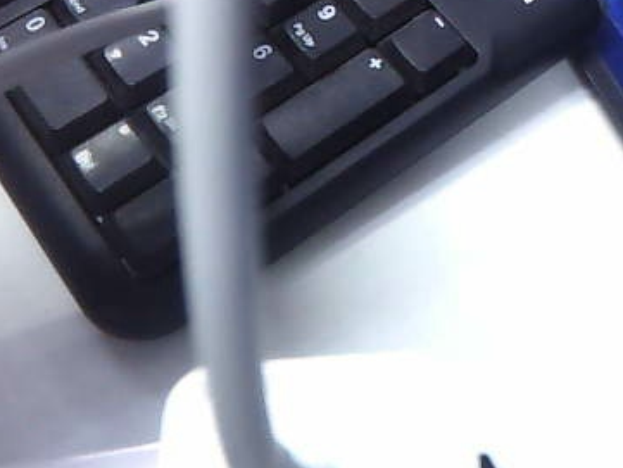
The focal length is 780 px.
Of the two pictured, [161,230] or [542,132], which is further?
[542,132]

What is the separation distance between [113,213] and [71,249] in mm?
12

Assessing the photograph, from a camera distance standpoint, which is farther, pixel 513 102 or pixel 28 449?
pixel 513 102

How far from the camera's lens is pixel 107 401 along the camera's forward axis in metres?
0.184

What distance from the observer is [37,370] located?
188 mm

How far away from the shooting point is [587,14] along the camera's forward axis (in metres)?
0.194

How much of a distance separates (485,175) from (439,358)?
50 millimetres

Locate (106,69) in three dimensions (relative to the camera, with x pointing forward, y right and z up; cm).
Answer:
(19.0, -4.8, 3.9)

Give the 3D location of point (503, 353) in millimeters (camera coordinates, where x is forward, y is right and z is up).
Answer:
(184, 45, -28)

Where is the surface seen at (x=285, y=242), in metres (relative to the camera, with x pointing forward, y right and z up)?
(0.184, -0.006, -0.002)

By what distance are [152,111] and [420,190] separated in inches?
2.68

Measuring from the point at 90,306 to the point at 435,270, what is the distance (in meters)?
0.079

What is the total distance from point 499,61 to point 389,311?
67mm

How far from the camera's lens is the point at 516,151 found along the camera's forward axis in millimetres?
204

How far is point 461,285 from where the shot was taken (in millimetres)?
191

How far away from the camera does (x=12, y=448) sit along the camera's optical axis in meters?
0.181

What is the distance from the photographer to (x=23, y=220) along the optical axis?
0.202m

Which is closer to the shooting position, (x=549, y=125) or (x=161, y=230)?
(x=161, y=230)

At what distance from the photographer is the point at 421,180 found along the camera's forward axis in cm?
20.2

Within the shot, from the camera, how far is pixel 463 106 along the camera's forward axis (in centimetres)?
18.8

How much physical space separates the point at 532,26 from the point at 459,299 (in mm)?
71
